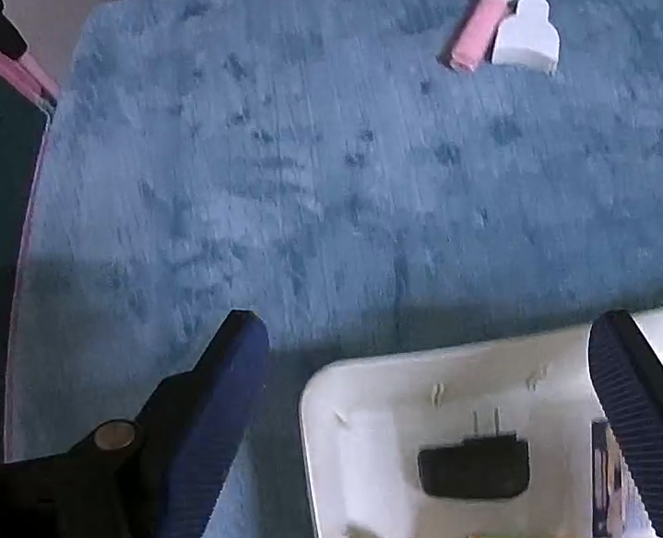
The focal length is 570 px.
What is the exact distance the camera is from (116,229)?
37.8 cm

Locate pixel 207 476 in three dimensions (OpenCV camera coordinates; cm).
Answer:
(-2.2, 3.6, 9.2)

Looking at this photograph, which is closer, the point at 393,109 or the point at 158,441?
the point at 158,441

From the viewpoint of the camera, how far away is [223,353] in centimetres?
10.5

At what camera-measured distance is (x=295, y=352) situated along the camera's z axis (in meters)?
0.335

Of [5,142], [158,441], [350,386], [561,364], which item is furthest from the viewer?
[5,142]

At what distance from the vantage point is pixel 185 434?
3.37 inches

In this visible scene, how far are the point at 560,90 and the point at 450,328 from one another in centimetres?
21.5

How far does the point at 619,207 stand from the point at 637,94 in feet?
0.385

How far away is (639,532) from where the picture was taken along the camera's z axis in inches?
9.48

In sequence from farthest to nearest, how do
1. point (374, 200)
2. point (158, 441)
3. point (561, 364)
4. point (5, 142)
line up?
point (5, 142) → point (374, 200) → point (561, 364) → point (158, 441)

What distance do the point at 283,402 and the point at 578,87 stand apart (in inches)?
12.69

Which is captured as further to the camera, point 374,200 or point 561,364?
point 374,200

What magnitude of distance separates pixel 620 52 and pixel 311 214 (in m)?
0.301

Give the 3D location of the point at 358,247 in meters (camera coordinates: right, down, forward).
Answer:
(0.017, -0.014, 0.360)

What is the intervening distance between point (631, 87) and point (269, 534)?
0.419 metres

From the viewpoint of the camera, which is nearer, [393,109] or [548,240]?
[548,240]

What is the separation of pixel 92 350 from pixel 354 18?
13.16 inches

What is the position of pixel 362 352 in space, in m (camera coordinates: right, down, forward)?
(0.018, 0.049, 0.332)

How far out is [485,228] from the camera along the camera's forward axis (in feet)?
1.175

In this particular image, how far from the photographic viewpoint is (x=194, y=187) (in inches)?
15.28

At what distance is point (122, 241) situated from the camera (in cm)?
37.5

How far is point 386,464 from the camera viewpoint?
0.993 feet
